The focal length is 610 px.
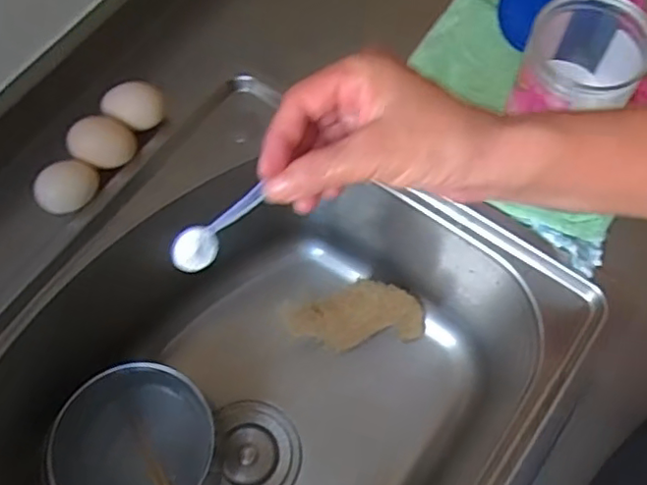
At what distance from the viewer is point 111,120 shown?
20.72 inches

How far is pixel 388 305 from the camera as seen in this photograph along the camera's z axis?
635mm

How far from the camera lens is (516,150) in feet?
0.974

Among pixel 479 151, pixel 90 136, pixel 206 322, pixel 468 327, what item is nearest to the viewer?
pixel 479 151

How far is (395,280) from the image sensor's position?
662 mm

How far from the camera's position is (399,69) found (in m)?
0.311

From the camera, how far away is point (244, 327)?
0.690 metres

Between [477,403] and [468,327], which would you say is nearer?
[477,403]

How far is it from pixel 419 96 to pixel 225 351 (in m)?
0.453

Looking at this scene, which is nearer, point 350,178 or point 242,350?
point 350,178

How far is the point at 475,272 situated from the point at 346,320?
0.150 meters

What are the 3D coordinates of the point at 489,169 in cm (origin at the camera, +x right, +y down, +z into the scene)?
(8.1, -3.6, 30.1)

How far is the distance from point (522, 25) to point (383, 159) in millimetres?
354

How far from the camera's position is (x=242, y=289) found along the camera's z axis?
2.249 feet

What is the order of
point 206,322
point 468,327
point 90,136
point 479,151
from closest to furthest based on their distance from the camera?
point 479,151 < point 90,136 < point 468,327 < point 206,322

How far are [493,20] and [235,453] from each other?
0.499 meters

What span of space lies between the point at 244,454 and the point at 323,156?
0.418 meters

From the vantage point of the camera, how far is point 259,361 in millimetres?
692

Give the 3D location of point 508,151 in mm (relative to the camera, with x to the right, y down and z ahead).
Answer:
(90, -44, 297)

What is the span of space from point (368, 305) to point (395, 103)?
352 millimetres

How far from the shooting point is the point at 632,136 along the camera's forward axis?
29.9 centimetres

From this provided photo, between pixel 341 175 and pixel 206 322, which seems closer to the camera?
pixel 341 175

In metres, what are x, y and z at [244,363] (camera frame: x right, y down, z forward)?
(-0.089, 0.137, 0.688)
